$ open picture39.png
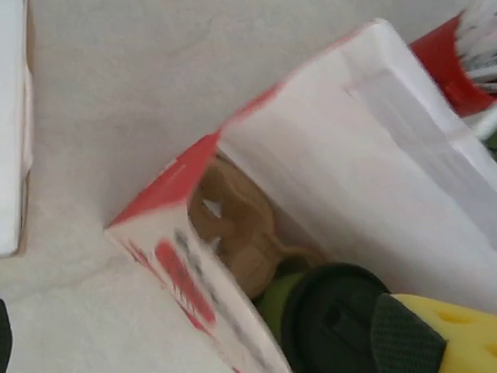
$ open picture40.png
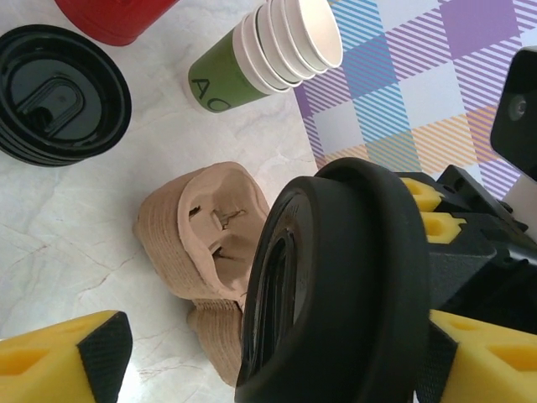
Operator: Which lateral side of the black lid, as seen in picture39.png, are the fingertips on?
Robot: left
